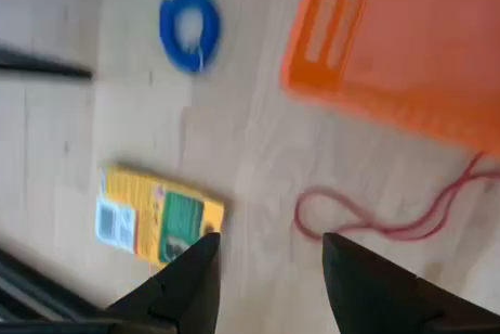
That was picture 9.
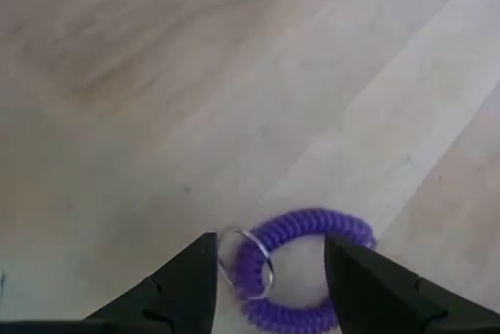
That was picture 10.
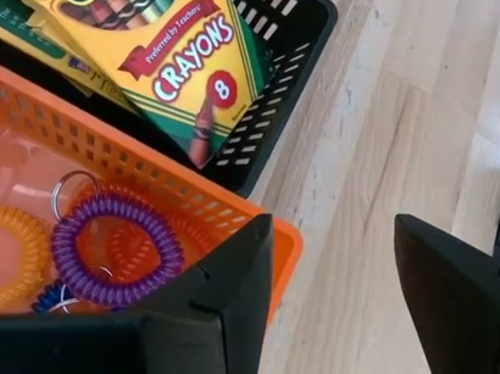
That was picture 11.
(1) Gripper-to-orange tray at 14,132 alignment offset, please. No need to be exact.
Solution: Move 14 centimetres to the left and 1 centimetre up to align with the orange tray at 14,132.
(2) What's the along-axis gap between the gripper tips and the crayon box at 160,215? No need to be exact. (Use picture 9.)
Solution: 16 centimetres.
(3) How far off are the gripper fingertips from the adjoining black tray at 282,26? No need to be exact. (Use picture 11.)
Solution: That's about 14 centimetres.
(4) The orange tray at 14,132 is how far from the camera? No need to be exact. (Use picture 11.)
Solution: Somewhere near 18 centimetres.
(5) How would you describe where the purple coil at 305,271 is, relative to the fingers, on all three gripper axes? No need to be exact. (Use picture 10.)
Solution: 1 centimetre to the right, 2 centimetres down and 1 centimetre forward.
